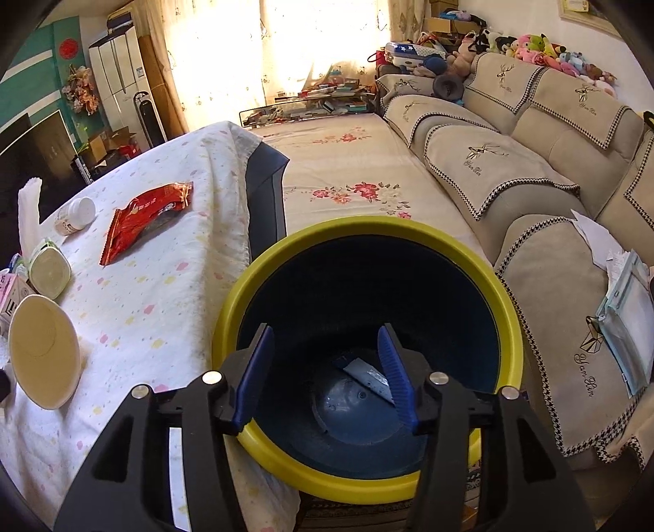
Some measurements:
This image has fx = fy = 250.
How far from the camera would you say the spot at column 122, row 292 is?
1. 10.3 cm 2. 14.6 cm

2

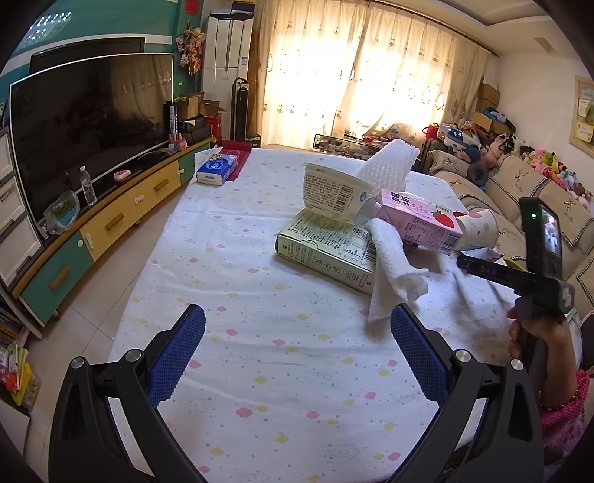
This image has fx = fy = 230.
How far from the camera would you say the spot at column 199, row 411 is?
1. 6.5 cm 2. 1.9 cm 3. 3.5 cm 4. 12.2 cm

4

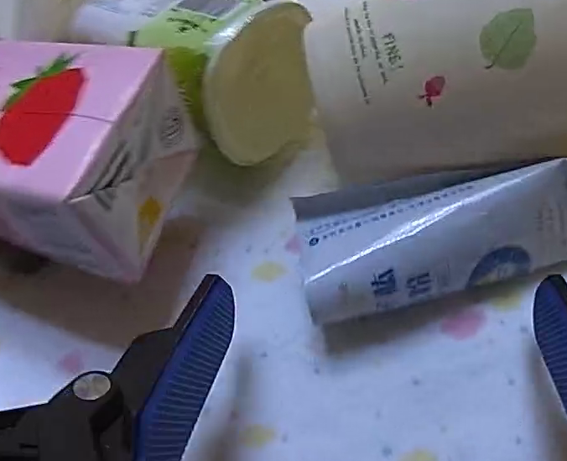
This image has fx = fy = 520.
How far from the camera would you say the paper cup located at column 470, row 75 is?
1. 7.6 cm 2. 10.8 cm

2

